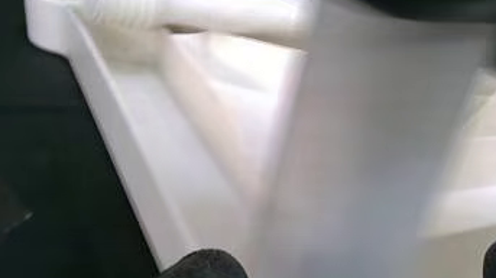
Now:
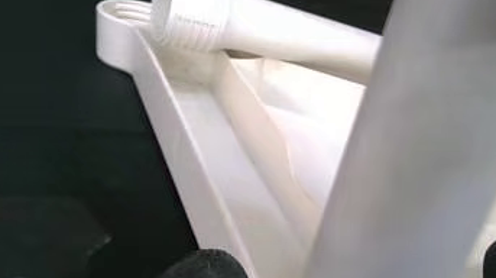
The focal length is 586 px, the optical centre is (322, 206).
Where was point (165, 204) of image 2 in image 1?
[93, 180]
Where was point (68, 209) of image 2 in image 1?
out of view
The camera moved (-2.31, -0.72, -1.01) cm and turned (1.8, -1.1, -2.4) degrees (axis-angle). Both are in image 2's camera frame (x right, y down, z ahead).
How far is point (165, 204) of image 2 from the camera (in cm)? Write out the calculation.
Match in image 1: (93, 180)
Lens distortion: small
With the camera's turn undone = (93, 180) rotated by (-1.8, 1.1, 2.4) degrees = (107, 189)
Disparity in x = 107 - 165 = -58 px
Pixels from centre = 107 - 322 = -215 px
Depth = (focal length · move right - pixels from centre · move ahead) / disparity = (586 · (-2.31) - (-215) · (-1.01)) / (-58) = (-1353.66 - 217.15) / (-58) = -1570.81 / (-58) = 27.1 cm
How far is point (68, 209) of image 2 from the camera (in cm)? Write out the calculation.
Match in image 1: out of view, so can't triangulate
Depth by eye ≈ 25.2 cm
